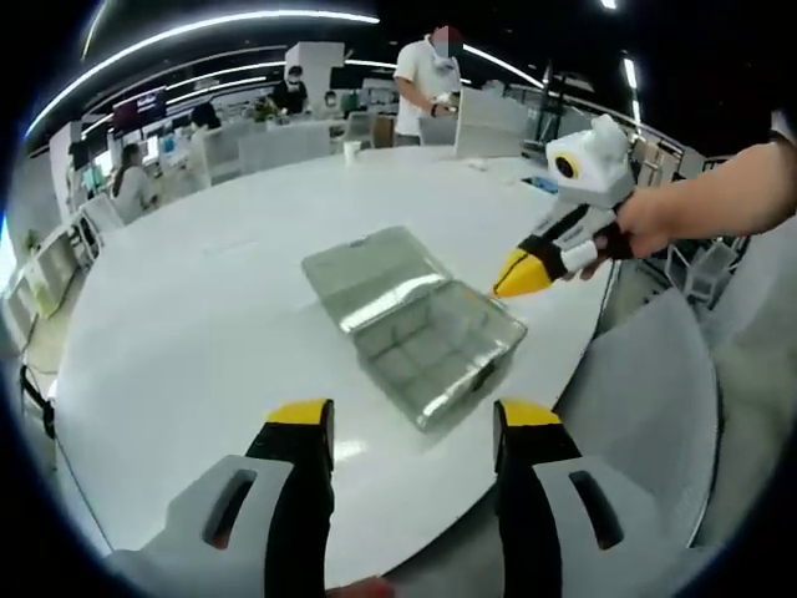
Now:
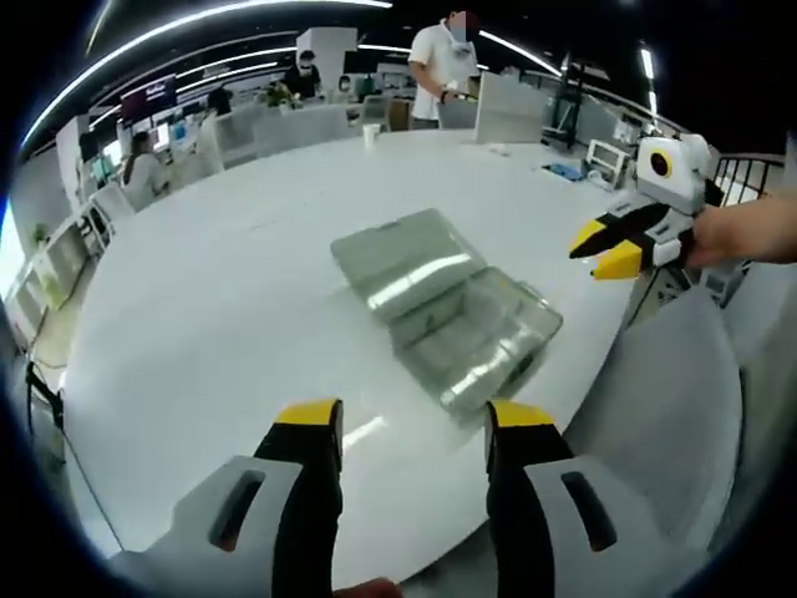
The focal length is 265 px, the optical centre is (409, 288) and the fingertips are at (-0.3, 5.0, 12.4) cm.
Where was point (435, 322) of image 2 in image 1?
[400, 335]
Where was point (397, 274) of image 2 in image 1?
[365, 289]
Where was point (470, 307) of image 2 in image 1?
[434, 319]
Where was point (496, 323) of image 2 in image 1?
[459, 334]
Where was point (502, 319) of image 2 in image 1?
[466, 331]
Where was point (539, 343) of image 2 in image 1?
[503, 353]
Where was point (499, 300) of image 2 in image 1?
[463, 313]
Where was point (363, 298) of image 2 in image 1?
[331, 312]
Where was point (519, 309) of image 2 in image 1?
[485, 321]
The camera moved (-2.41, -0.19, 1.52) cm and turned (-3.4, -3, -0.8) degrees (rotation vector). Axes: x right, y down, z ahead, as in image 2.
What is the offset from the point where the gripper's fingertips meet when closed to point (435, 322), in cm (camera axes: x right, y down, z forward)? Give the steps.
Same point in image 1: (400, 335)
Lens distortion: small
Corrected for the turn = (400, 335) rotated by (3.4, 3, 0.8) degrees = (413, 319)
Parallax in x = 413 - 435 = -22 px
Pixels from centre = 413 - 409 = 4 px
Depth = (focal length * move right - pixels from centre * move ahead) / parallax = (265 * (-2.41) - 4 * 1.52) / (-22) = (-638.65 - 6.08) / (-22) = -644.73 / (-22) = 29.3 cm
Right of the camera = (x - centre x) * depth / focal length = (435 - 409) * 29.3 / 265 = 2.9 cm
Down from the camera = (y - centre y) * depth / focal length = (322 - 288) * 29.3 / 265 = 3.8 cm
From the fingertips = (right, down, depth) - fingertips = (2.9, 3.8, 29.3) - (-0.3, 5.0, 12.4) = (3.2, -1.2, 16.9) cm
If I closed now, would that point be between the fingertips? no
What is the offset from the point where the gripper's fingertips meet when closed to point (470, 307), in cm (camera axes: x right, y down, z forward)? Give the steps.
Same point in image 1: (434, 319)
Lens distortion: small
Corrected for the turn = (434, 319) rotated by (3.4, 3, 0.8) degrees = (448, 304)
Parallax in x = 448 - 470 = -22 px
Pixels from centre = 448 - 409 = 39 px
Depth = (focal length * move right - pixels from centre * move ahead) / parallax = (265 * (-2.41) - 39 * 1.52) / (-22) = (-638.65 - 59.28) / (-22) = -697.93 / (-22) = 31.7 cm
Right of the camera = (x - centre x) * depth / focal length = (470 - 409) * 31.7 / 265 = 7.3 cm
Down from the camera = (y - centre y) * depth / focal length = (307 - 288) * 31.7 / 265 = 2.3 cm
From the fingertips = (right, down, depth) - fingertips = (7.3, 2.3, 31.7) - (-0.3, 5.0, 12.4) = (7.6, -2.7, 19.3) cm
If I closed now, would that point be between the fingertips? no
